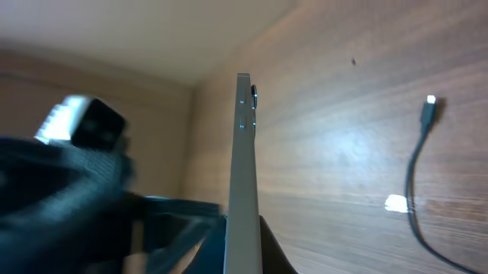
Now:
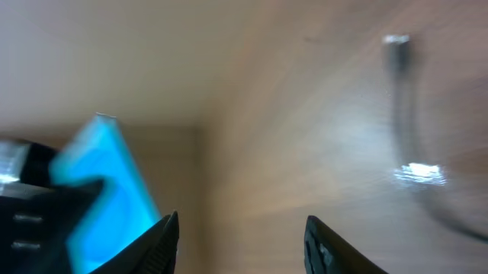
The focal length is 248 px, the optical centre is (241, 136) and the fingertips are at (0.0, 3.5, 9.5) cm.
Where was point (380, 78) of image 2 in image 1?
[402, 120]
